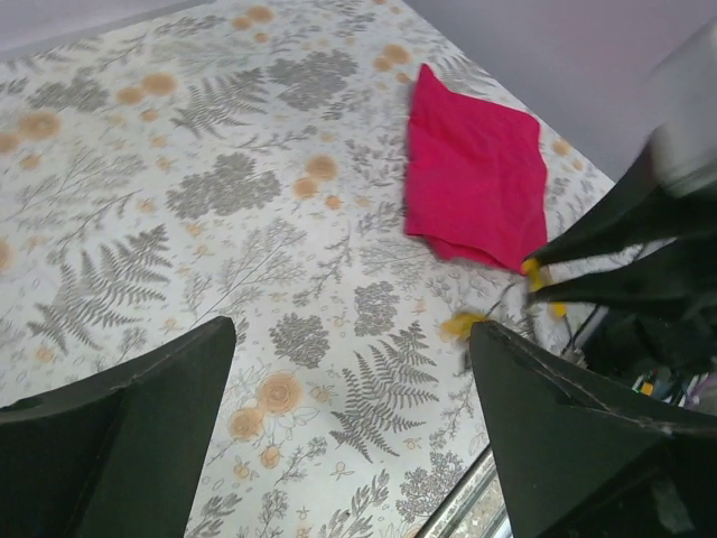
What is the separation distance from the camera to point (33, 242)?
0.43 metres

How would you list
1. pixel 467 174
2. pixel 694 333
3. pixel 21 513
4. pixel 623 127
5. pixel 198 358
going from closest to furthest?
pixel 21 513 → pixel 198 358 → pixel 694 333 → pixel 467 174 → pixel 623 127

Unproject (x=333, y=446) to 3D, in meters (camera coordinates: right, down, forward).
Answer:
(-0.027, 0.163, 0.412)

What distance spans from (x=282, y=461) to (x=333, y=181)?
1.085 feet

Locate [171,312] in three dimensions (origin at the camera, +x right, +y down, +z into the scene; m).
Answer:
(-0.189, 0.037, 0.433)

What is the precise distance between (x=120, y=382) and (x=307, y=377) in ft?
1.17

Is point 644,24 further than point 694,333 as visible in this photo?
Yes

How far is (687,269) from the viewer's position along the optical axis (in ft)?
0.57

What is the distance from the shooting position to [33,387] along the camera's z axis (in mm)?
376

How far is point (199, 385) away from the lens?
0.390 feet

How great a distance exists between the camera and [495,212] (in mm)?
554

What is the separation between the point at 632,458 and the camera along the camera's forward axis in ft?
0.21

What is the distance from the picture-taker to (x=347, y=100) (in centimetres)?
62.5

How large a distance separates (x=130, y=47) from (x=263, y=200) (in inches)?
11.63

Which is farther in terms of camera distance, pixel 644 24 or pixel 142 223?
pixel 644 24

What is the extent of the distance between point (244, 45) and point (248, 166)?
22.4 centimetres

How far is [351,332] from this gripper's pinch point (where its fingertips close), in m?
0.32

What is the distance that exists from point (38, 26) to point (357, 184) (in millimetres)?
445

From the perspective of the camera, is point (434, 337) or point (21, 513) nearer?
point (21, 513)

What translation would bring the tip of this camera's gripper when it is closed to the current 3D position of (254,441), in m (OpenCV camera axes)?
(-0.094, 0.134, 0.249)

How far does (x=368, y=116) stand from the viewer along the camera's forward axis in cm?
62.0

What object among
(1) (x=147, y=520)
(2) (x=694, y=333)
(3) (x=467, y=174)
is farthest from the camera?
(3) (x=467, y=174)

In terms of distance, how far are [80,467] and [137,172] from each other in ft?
1.63

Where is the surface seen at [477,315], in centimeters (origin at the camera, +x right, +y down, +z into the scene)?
(13.7, 4.8, 51.4)

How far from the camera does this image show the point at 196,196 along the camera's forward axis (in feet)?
1.63

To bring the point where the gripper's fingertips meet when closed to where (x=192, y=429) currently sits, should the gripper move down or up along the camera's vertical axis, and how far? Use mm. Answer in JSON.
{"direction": "down", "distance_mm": 22}

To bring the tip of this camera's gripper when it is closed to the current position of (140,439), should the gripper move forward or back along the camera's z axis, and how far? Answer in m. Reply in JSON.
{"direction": "back", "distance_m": 0.061}
